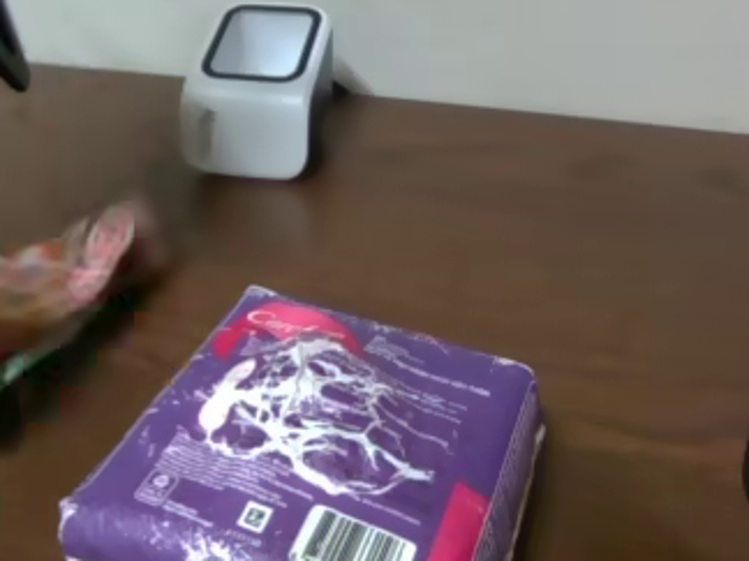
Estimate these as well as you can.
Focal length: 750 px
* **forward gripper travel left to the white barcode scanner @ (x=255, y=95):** 379 mm
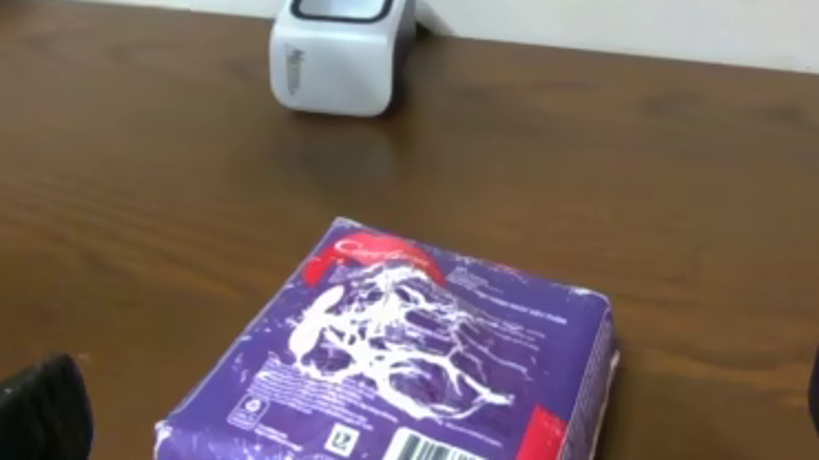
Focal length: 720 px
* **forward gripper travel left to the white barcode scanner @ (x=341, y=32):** 382 mm
